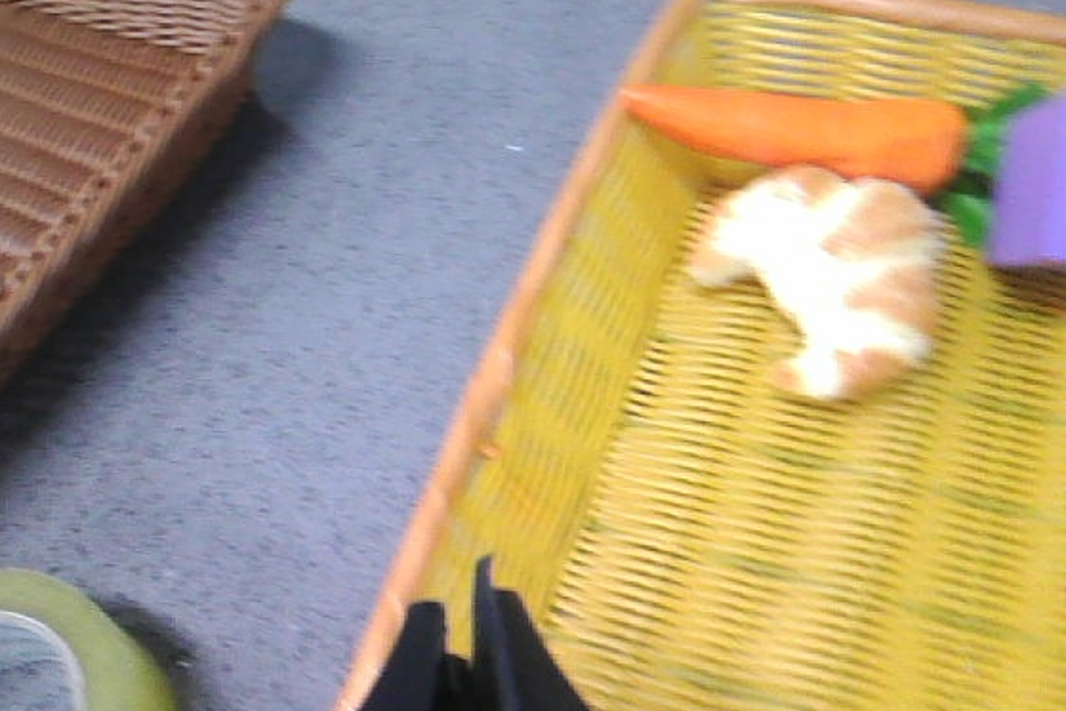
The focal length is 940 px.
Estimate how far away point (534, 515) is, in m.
0.34
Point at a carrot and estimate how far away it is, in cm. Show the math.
Location: (906, 140)
Endpoints: (644, 121), (965, 150)
Span in the image = sqrt((965 - 644)^2 + (150 - 121)^2) = 322 px
Real span ≈ 13.2 cm
Depth = focal length * real span / span in the image = 940 * 13.2 / 322 = 38.5 cm
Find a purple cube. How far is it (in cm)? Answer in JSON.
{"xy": [1030, 185], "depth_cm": 35.0}
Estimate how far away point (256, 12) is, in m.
0.43
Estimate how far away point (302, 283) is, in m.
0.44
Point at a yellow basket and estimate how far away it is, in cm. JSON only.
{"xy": [805, 601], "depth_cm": 33.3}
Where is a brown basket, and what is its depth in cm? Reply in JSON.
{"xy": [29, 115], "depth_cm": 49.0}
